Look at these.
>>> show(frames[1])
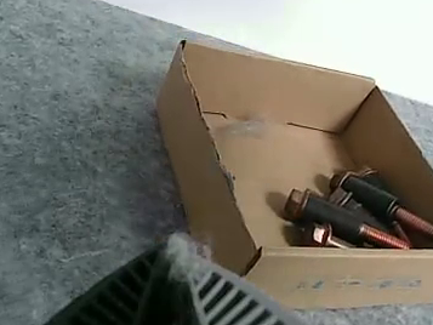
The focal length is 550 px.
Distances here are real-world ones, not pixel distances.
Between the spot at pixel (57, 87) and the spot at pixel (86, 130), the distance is 3.7cm.
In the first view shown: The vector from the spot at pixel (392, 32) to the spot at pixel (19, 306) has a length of 38.7cm.
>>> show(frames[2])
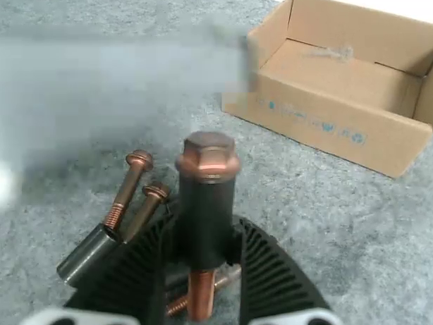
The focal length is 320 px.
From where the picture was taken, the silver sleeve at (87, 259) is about 17.4cm away.
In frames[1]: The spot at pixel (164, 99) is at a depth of 33.4cm.
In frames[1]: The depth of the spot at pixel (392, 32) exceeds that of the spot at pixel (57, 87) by 15.6cm.
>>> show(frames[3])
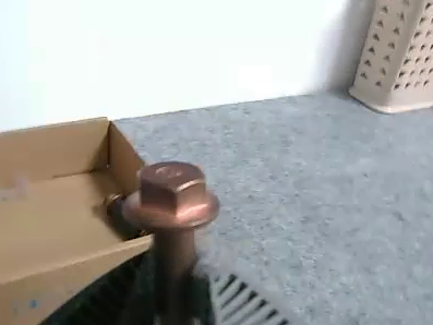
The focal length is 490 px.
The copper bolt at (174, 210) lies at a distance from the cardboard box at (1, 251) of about 27.4cm.
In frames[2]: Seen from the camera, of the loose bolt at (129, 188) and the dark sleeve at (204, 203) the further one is the loose bolt.
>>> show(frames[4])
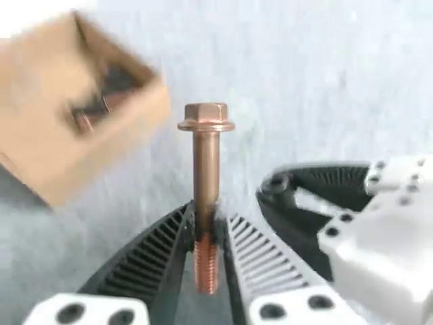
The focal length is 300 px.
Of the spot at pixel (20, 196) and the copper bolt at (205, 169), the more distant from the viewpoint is the spot at pixel (20, 196).
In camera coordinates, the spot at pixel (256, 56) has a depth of 36.0cm.
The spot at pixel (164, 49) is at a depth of 35.9cm.
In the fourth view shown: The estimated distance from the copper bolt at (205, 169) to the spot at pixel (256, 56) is 27.3cm.
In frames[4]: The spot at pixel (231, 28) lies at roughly 37.9cm from the camera.
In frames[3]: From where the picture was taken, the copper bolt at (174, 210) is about 10.3cm away.
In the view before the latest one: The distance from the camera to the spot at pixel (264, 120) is 55.7cm.
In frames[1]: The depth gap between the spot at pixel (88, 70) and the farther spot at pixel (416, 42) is 14.1cm.
